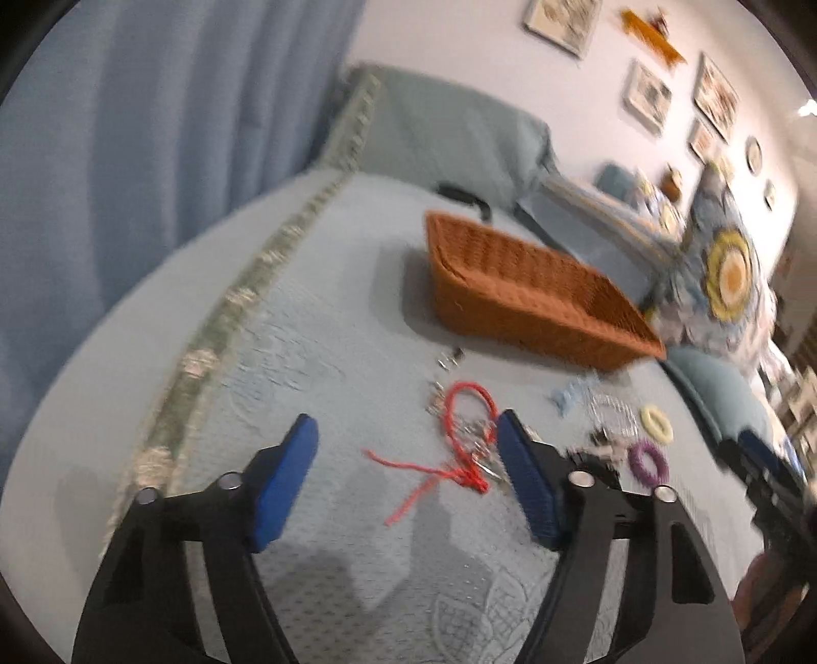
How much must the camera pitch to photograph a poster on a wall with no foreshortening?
Approximately 35°.
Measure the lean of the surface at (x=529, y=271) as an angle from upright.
Approximately 22°.
